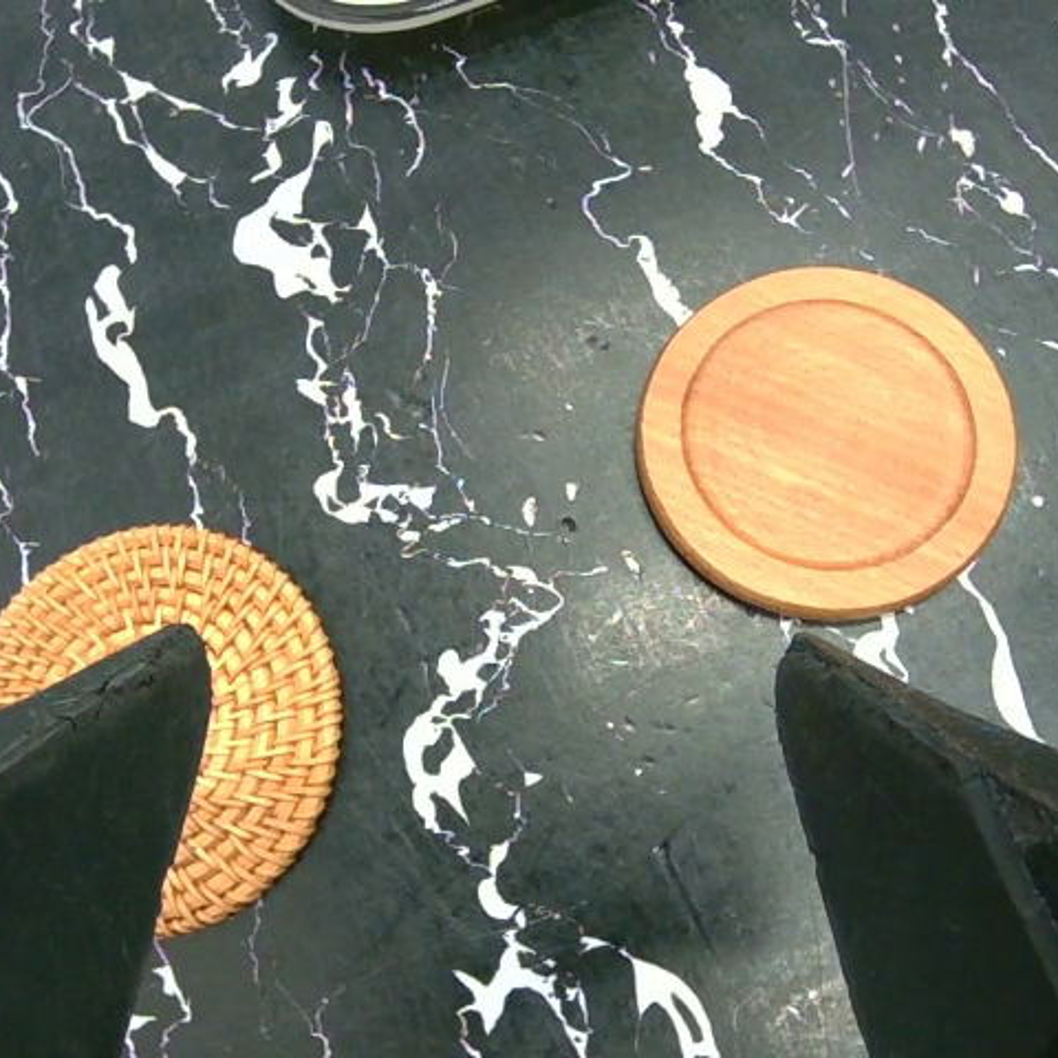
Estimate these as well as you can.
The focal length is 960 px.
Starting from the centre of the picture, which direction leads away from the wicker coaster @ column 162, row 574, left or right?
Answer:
right
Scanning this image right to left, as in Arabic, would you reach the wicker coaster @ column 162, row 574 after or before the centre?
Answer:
after
